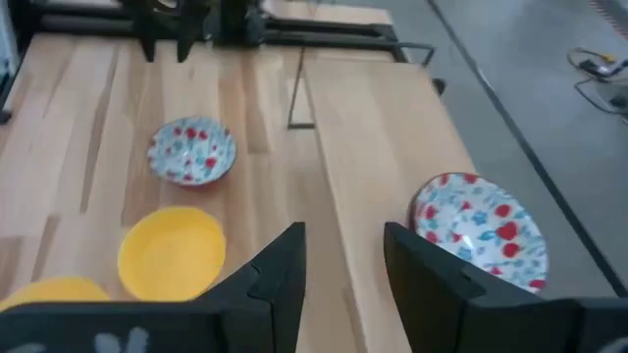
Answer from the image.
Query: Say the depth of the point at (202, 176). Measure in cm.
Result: ~47.9 centimeters.
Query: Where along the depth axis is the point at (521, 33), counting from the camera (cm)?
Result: ~274.5 centimeters.
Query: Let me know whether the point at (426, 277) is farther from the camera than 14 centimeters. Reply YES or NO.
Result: NO.
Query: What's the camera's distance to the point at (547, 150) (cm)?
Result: ~197.1 centimeters.
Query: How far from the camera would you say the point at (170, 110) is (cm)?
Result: ~54.4 centimeters.
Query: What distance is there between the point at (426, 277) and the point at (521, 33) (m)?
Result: ~3.460 meters.
